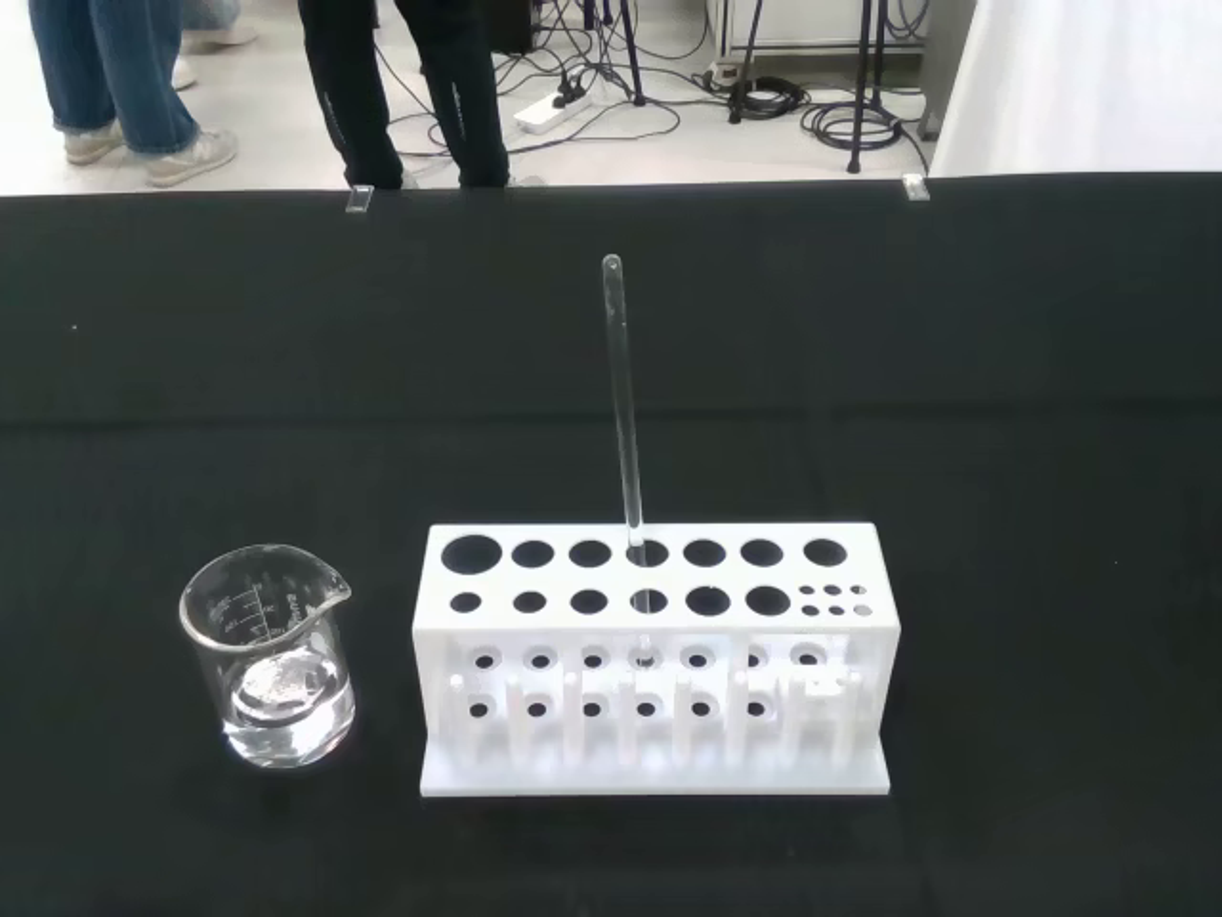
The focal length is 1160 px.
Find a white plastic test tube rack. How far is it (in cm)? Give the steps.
Position in the image: (749, 679)
Edge pixels: (417, 659), (892, 659)
Span in pixels = 892 - 417 = 475 px
True span ~ 22.5 cm
Depth = focal length * true span / span in pixels = 1160 * 22.5 / 475 = 54.9 cm
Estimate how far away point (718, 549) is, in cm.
58.9
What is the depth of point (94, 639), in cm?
65.5
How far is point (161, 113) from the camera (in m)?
2.52
